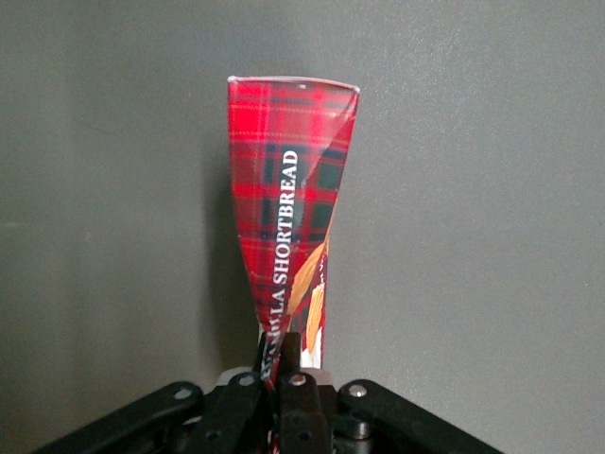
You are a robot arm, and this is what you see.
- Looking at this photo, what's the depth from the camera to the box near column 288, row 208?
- Its depth is about 114 mm.
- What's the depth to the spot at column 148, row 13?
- 203 mm from the camera.
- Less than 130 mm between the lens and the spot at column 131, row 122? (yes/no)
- no
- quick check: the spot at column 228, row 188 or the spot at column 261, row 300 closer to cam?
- Should be the spot at column 261, row 300.
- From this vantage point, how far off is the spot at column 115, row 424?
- Looks like 96 mm.
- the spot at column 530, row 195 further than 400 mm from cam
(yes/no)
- no
